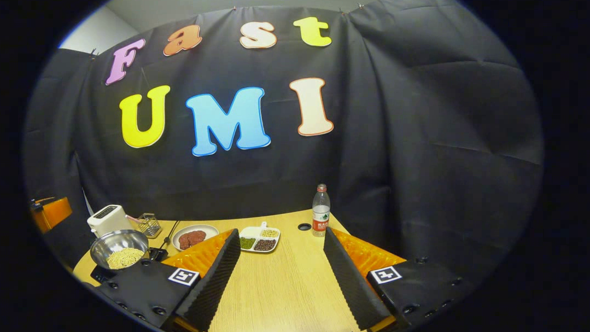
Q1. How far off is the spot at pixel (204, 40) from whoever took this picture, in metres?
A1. about 0.582 metres

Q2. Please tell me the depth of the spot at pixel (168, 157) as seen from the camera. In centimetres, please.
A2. about 65.7 centimetres

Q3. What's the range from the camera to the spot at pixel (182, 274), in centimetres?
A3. about 5.9 centimetres

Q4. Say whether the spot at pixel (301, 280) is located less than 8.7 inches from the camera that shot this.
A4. no

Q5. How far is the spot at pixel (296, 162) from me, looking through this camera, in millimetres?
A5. about 790 millimetres

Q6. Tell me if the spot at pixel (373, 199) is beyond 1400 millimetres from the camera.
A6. no

